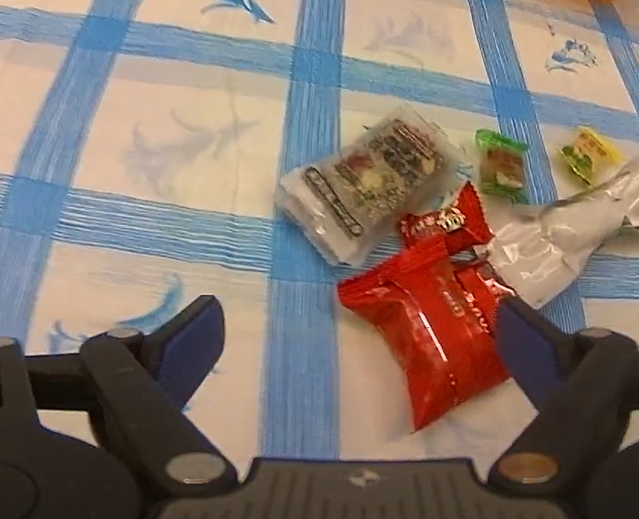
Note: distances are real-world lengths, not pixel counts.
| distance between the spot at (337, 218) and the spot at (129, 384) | 6 inches |
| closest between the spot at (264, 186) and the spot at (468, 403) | the spot at (468, 403) |
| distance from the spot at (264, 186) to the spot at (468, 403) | 5 inches |
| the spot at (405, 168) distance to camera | 10 inches |
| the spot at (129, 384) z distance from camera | 3 inches |
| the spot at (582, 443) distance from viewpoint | 3 inches |
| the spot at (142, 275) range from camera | 9 inches |
